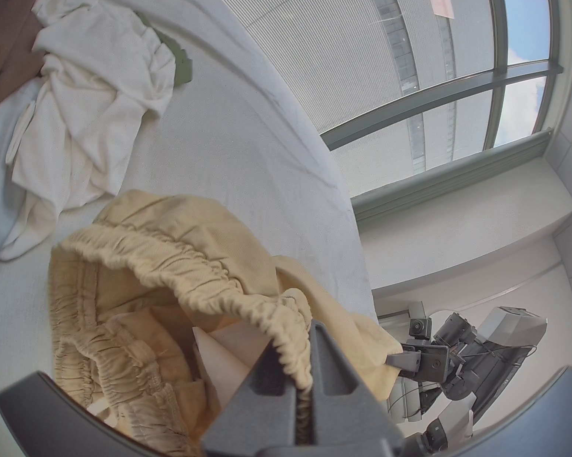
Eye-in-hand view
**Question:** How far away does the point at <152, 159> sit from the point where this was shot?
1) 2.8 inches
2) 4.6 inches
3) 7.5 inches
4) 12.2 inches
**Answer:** 3)

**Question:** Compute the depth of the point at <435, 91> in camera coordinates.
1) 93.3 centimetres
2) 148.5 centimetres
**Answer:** 1)

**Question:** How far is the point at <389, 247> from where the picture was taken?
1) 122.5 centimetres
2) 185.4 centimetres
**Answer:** 2)

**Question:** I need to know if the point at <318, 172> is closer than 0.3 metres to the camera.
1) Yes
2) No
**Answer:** 2)

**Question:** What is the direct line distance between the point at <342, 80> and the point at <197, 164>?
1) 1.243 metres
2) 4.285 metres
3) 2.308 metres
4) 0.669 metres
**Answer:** 1)

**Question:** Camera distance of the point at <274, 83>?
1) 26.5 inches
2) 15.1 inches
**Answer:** 1)

